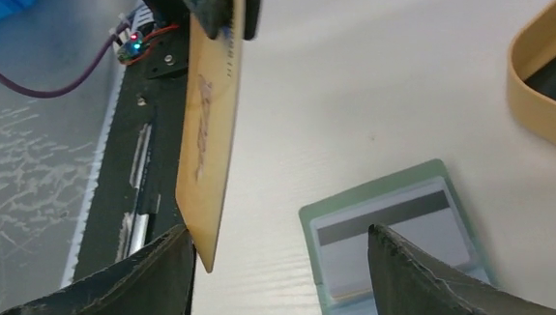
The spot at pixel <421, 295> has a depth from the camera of 89 mm.
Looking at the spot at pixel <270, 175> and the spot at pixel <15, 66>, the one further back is the spot at pixel <15, 66>.
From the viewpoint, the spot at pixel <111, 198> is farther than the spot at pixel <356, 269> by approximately 124 mm.
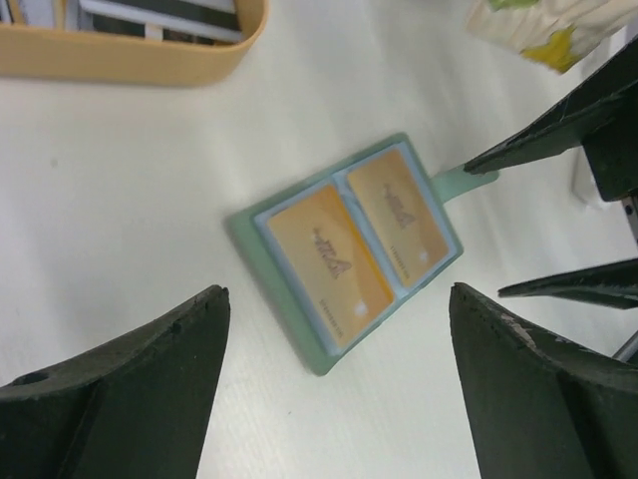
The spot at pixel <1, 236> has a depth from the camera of 192 mm.
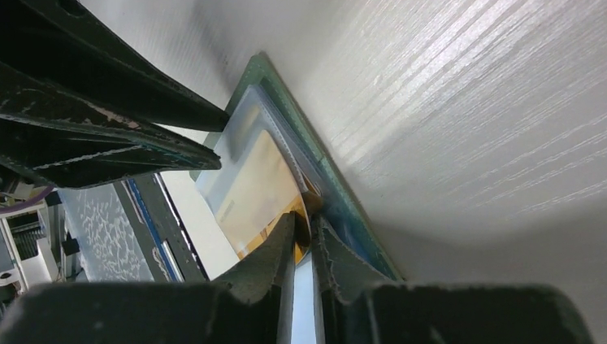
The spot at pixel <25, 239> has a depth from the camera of 3280 mm.
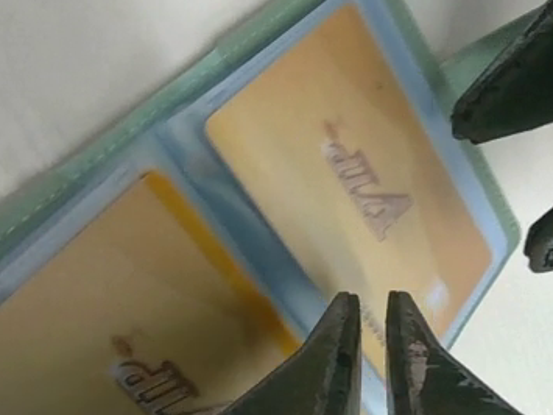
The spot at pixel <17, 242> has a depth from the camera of 127 mm.
